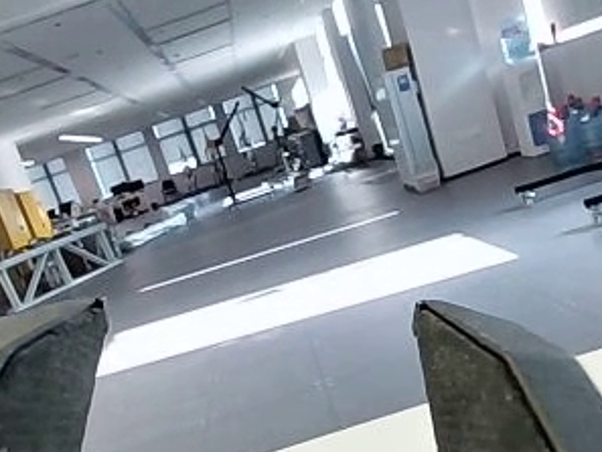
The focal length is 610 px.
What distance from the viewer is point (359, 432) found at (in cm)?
47.5

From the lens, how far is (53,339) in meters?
0.076

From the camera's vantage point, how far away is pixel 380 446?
44.7 cm

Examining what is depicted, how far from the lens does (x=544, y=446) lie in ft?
0.197

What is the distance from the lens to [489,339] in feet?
0.247

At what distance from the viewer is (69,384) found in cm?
8.1
